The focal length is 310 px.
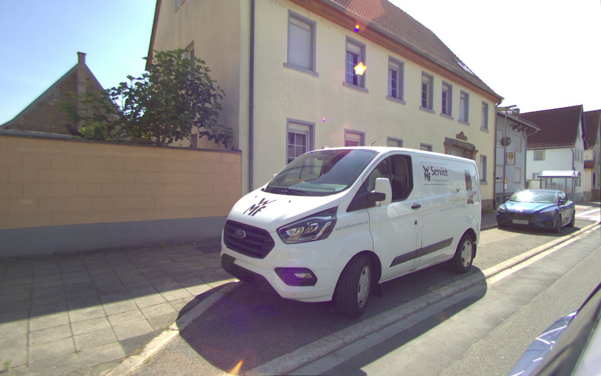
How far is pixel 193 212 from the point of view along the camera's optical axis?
23.3 ft

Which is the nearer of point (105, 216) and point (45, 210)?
point (45, 210)

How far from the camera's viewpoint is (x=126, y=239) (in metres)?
6.22

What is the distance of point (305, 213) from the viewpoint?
323 centimetres

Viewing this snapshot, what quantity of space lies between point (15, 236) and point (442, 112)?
600 inches

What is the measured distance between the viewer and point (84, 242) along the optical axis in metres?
5.79

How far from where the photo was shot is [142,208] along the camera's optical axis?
6.45 m

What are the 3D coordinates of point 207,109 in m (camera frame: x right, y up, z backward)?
(-2.16, 1.75, -7.51)

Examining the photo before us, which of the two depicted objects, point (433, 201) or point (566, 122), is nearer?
point (433, 201)

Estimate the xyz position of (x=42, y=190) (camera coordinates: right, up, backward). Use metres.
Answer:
(-4.44, -0.11, -5.43)

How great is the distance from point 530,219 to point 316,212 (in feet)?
35.2

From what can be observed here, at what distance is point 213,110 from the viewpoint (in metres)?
7.78

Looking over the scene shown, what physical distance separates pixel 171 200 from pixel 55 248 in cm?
214

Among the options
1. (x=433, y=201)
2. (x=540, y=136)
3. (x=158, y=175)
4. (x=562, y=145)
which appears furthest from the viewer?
(x=540, y=136)

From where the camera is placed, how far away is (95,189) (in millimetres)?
5927

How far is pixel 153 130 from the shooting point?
7442 millimetres

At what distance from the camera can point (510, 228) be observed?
36.0 feet

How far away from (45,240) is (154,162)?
7.45ft

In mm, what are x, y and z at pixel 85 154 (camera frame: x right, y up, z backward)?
(-3942, 545, -5796)

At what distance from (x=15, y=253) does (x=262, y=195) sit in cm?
453

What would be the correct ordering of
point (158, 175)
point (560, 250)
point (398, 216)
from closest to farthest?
point (398, 216) < point (158, 175) < point (560, 250)

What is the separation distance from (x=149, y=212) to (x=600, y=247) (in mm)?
11012

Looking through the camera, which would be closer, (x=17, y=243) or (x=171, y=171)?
(x=17, y=243)
